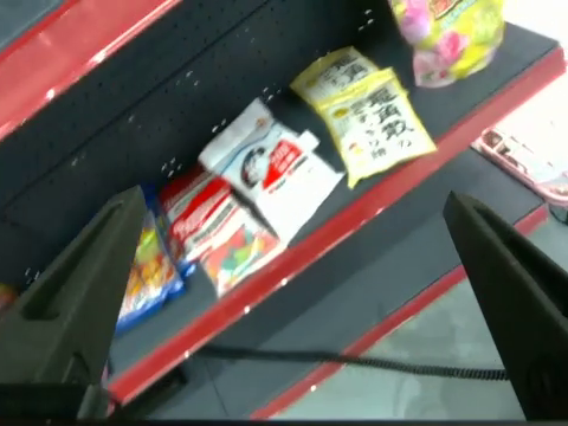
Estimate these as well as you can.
The distance from the camera to point [173, 260] is 0.627 meters.
Point [469, 370] lies at roughly 0.886 meters from the camera.
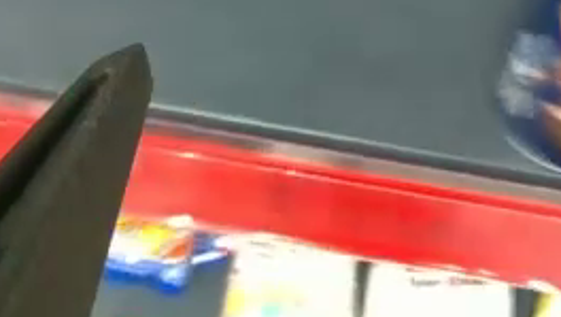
The distance from the camera to point [185, 277] is 0.650 meters.
Point [151, 201] lies at roughly 0.273 meters from the camera.
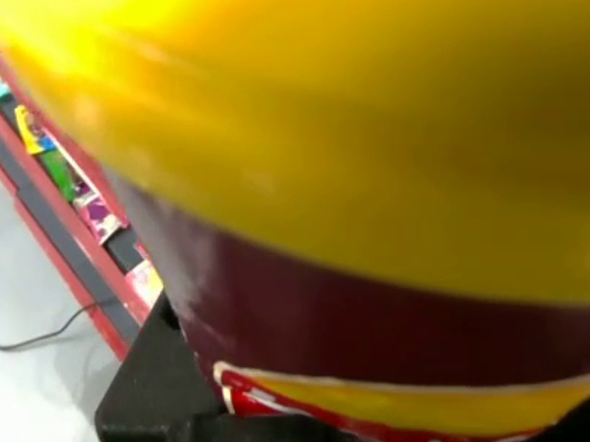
The distance from the camera to point [46, 221] is 1.268 meters.
Point [22, 285] lies at roughly 1.267 meters from the camera.
